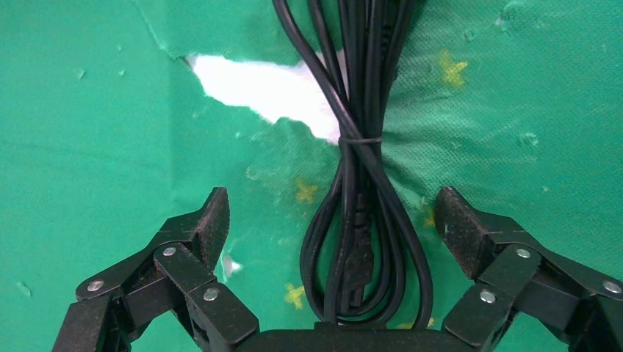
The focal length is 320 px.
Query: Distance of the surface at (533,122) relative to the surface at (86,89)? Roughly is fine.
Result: 20 cm.
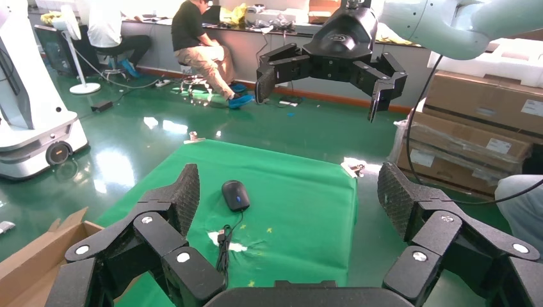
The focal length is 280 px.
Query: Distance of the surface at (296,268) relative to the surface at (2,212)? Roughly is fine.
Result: 200 cm.
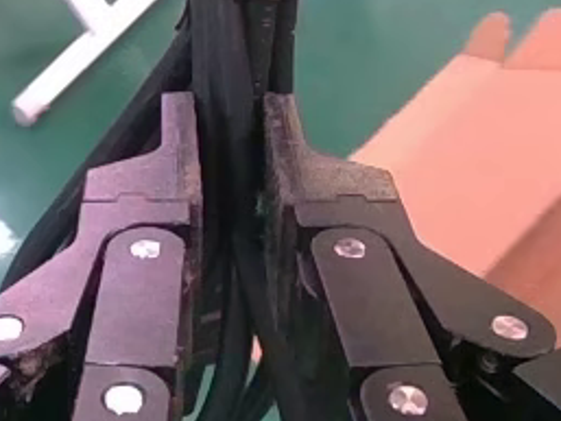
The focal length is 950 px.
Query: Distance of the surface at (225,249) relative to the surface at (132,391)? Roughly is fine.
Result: 7 cm.
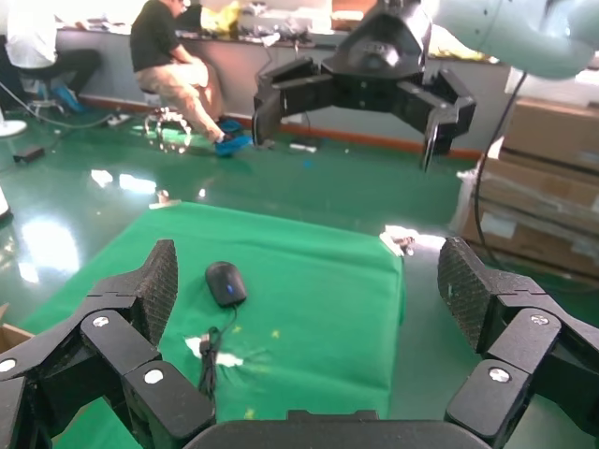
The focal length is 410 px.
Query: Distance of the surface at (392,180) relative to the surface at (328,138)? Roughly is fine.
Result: 83 cm.
